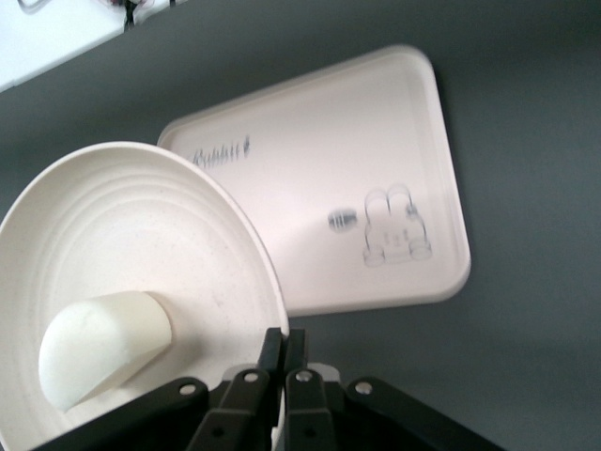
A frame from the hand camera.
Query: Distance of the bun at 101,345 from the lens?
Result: 152 millimeters
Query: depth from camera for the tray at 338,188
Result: 340 millimeters
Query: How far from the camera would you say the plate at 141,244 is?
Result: 188 millimeters
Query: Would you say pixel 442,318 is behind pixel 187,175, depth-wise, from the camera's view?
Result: Yes
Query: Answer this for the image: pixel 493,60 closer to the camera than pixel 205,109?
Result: Yes
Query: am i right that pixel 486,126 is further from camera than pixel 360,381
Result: Yes
